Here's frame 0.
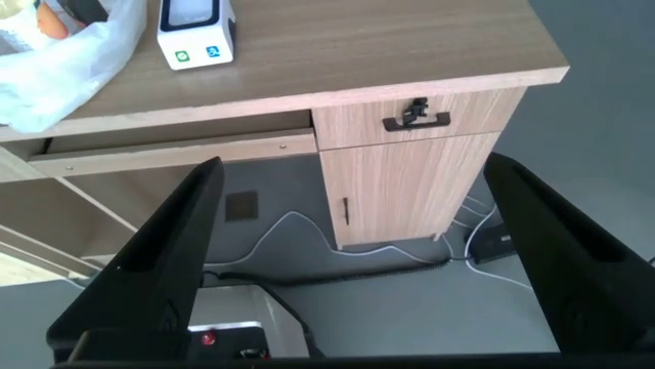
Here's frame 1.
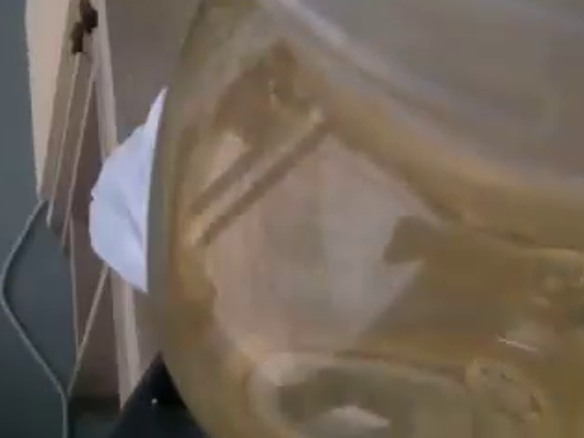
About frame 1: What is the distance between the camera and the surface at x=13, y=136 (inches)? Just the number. 50
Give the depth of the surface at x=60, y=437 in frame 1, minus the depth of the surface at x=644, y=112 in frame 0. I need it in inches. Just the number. -15
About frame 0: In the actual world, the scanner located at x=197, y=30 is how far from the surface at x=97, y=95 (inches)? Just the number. 7
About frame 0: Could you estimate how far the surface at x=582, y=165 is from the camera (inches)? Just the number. 49
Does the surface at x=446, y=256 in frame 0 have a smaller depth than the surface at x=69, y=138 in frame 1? no
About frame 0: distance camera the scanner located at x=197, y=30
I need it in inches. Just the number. 18
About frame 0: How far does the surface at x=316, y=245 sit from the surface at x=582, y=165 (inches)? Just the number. 41
